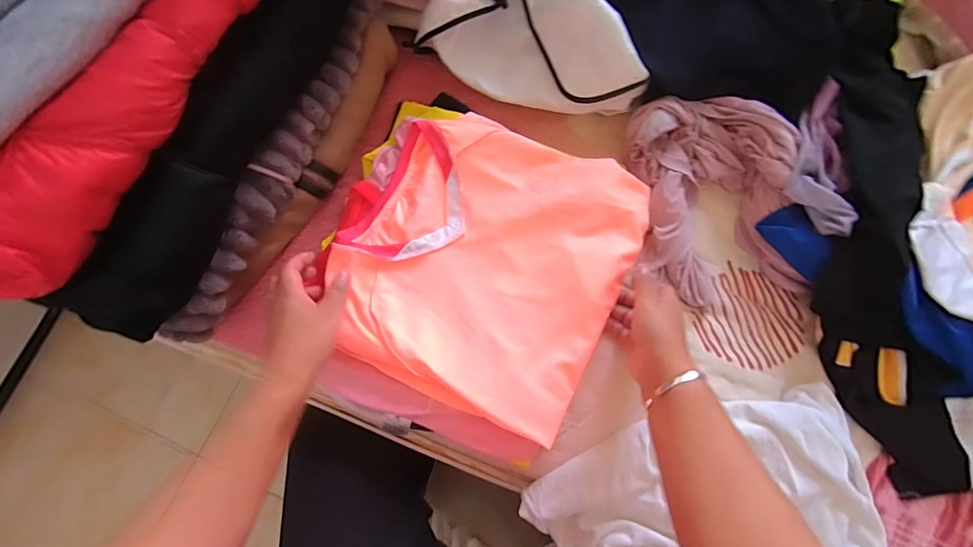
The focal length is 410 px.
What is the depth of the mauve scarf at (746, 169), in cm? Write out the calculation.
Opposite edges: (645, 245), (857, 216)
Real size: about 26.3 cm
Size in pixels = sqrt((857 - 645)^2 + (245 - 216)^2) = 214 px
Distance from the camera = focal length * real size / size in pixels = 410 * 26.3 / 214 = 50.4 cm
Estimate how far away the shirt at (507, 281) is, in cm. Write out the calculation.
Opposite edges: (533, 140), (418, 392)
Real size: about 32.2 cm
Size in pixels = sqrt((533 - 418)^2 + (392 - 140)^2) = 277 px
Distance from the camera = focal length * real size / size in pixels = 410 * 32.2 / 277 = 47.7 cm
